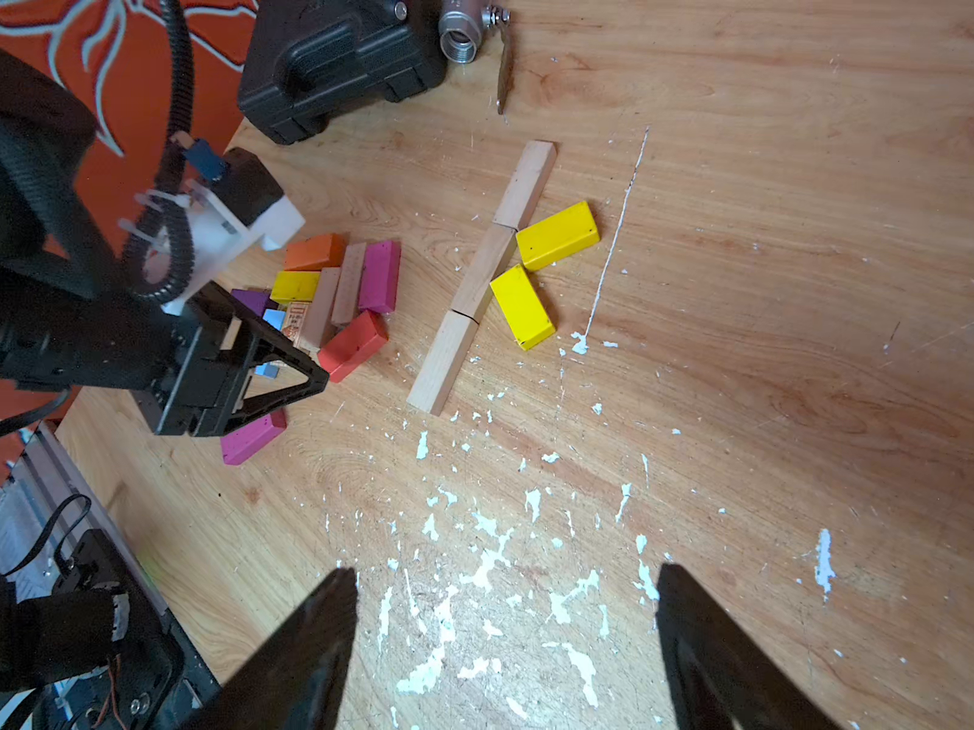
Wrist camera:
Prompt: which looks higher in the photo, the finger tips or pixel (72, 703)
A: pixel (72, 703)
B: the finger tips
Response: B

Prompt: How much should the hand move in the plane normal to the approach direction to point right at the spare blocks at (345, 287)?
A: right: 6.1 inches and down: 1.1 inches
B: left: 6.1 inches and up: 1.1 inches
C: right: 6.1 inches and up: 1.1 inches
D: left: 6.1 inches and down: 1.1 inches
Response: D

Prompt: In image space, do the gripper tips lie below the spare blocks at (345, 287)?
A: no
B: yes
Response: B

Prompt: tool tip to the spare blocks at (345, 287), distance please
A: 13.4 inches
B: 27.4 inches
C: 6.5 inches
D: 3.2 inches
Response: A

